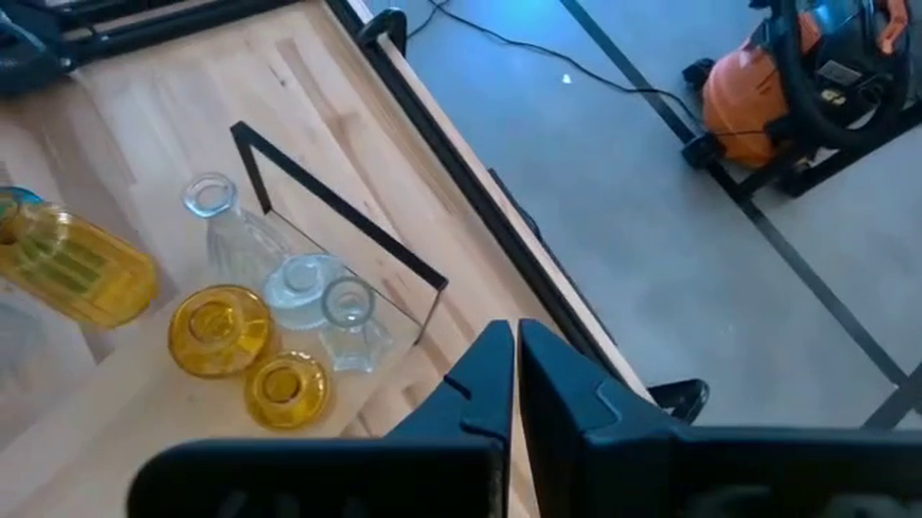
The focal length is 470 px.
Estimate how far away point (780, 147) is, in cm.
157.2
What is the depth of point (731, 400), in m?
1.47
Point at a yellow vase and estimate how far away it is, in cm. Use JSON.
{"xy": [68, 261], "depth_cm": 28.7}
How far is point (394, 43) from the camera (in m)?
0.64
